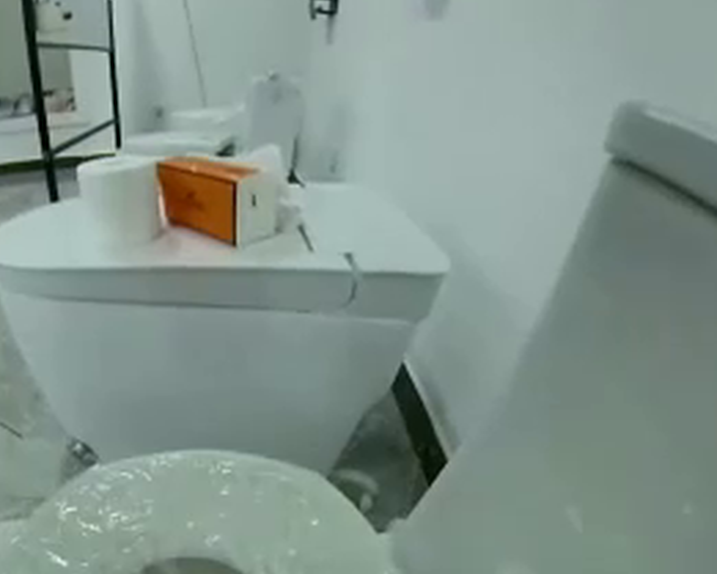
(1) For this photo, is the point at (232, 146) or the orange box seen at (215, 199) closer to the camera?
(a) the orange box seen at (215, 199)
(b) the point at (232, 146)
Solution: (a) the orange box seen at (215, 199)
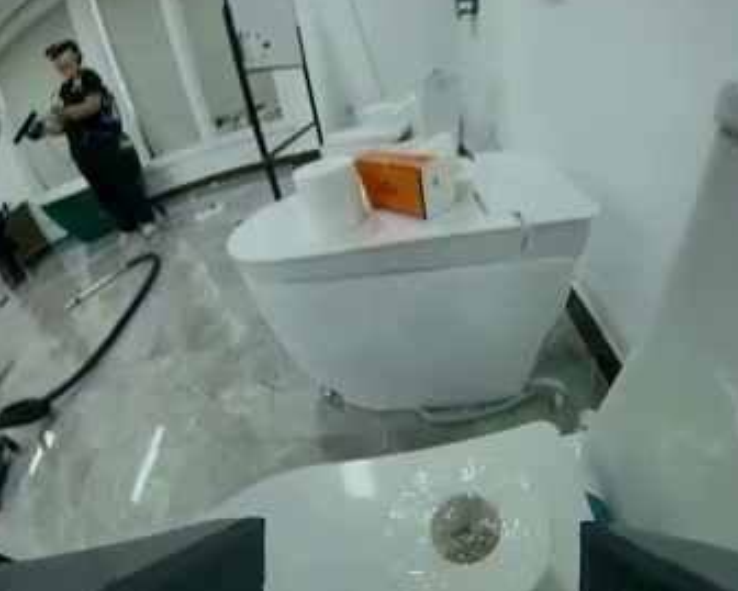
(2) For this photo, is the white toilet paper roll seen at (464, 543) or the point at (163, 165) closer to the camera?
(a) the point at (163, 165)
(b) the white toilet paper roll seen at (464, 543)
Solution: (b) the white toilet paper roll seen at (464, 543)
